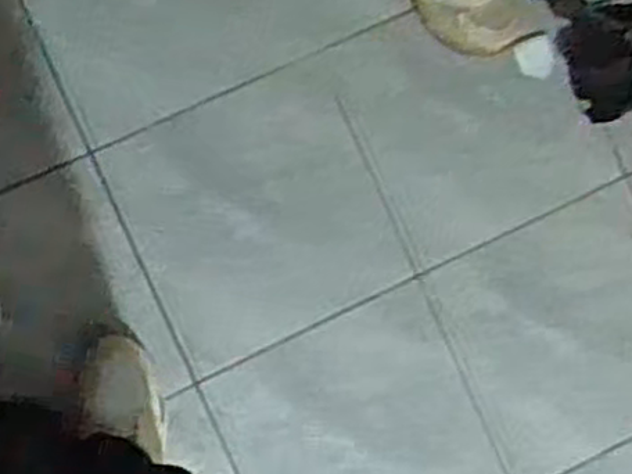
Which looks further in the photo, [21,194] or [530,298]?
[530,298]

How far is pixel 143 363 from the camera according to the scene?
3.671 feet

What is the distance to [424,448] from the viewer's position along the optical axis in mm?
1253

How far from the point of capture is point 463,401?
49.50 inches

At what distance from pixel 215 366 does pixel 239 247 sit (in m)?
0.146

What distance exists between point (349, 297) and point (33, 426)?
41.1 cm

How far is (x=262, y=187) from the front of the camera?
1.230 meters

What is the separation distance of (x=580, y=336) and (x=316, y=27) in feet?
1.672

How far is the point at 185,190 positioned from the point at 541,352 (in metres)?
0.493

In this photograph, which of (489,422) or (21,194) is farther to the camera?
(489,422)

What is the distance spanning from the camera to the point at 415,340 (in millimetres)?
1252

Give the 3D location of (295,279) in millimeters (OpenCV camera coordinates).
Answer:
(-25, 52, 1239)

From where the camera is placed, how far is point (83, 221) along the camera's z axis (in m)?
1.134

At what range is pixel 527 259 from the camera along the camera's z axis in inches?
51.34

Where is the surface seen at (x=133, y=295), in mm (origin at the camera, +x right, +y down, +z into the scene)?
(-213, 69, 1163)

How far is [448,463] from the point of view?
1.258 metres

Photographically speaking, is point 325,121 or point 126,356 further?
point 325,121

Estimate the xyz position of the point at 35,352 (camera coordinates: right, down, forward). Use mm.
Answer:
(-310, 129, 1094)

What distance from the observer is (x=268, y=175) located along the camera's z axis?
4.040ft

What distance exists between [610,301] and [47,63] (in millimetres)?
758

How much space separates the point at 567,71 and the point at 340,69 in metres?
0.277
